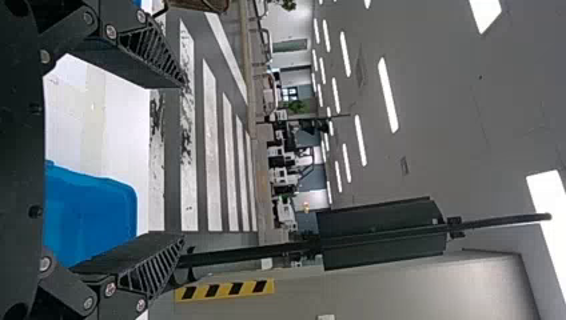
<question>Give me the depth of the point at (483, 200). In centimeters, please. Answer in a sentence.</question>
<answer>The z-distance from the camera to the point at (483, 200) is 257.6 centimeters.</answer>
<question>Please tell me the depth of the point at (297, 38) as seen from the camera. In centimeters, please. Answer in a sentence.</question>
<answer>The point at (297, 38) is at a depth of 807.1 centimeters.</answer>
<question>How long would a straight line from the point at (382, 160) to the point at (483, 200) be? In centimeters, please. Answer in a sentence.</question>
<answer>The point at (382, 160) and the point at (483, 200) sit about 286.0 centimeters from each other.</answer>
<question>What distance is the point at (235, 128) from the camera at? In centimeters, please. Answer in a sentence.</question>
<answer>The distance between the lens and the point at (235, 128) is 535.9 centimeters.</answer>
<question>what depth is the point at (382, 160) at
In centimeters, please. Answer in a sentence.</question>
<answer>The point at (382, 160) lies at roughly 541.5 centimeters from the camera.</answer>
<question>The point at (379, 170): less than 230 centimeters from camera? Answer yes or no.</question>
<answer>No.</answer>
